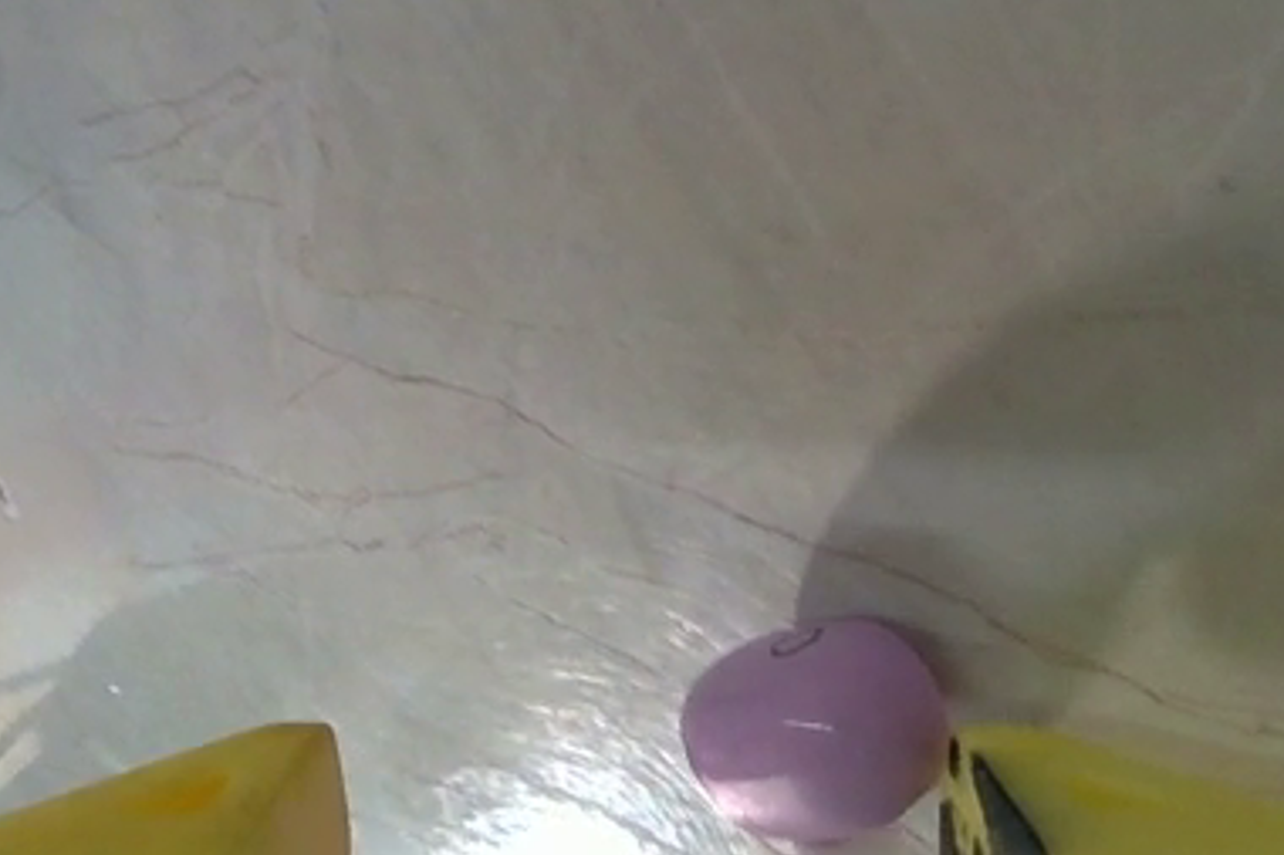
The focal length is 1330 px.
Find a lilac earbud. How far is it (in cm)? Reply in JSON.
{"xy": [812, 731], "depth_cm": 9.5}
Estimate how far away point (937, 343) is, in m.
0.085
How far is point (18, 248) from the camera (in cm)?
15.7
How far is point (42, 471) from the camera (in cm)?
18.4
